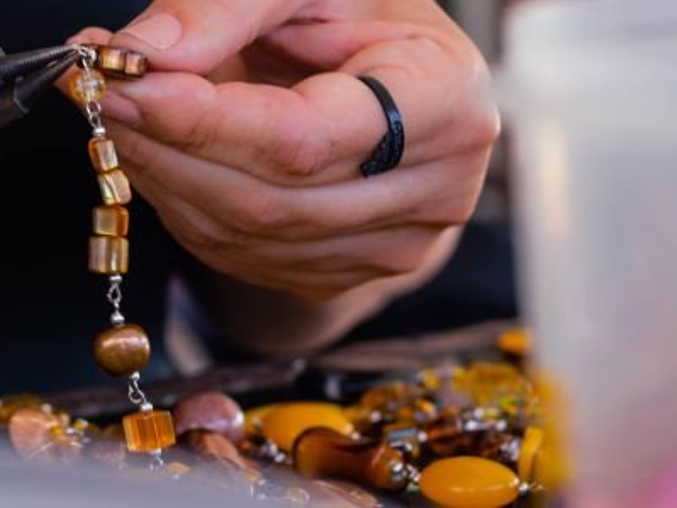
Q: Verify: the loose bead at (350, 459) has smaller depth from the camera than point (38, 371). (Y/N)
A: Y
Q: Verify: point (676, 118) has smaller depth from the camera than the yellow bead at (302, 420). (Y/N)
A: Y
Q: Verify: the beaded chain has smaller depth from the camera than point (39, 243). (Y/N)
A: Y
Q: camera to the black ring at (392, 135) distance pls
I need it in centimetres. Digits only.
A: 58.4
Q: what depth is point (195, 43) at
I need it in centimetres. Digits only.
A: 55.9
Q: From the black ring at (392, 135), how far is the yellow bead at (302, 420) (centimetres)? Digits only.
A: 7.5
